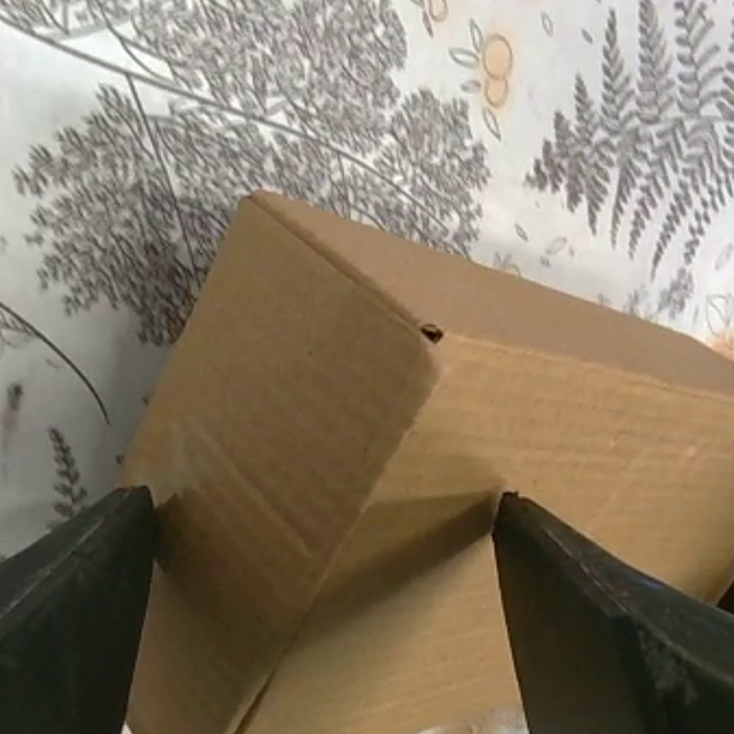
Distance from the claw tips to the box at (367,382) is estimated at 3.6 cm.
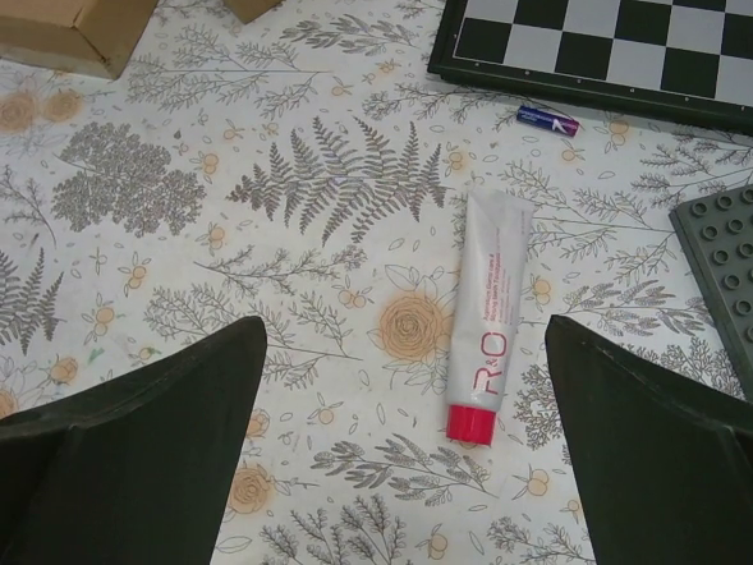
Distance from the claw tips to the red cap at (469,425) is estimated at 15.3 cm.
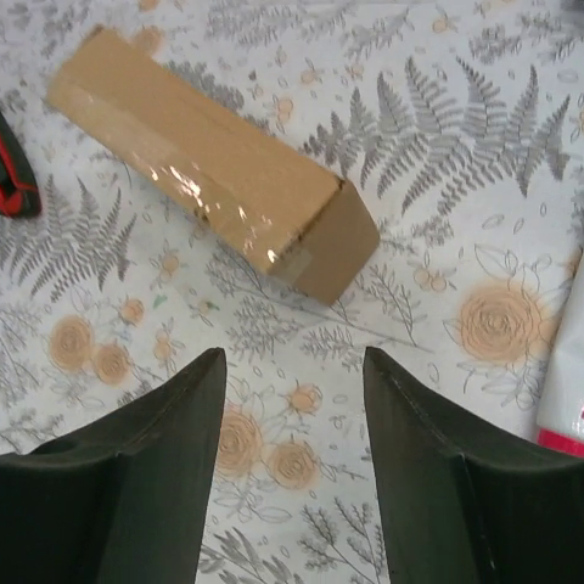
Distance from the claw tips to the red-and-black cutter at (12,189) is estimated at 33.2 cm.
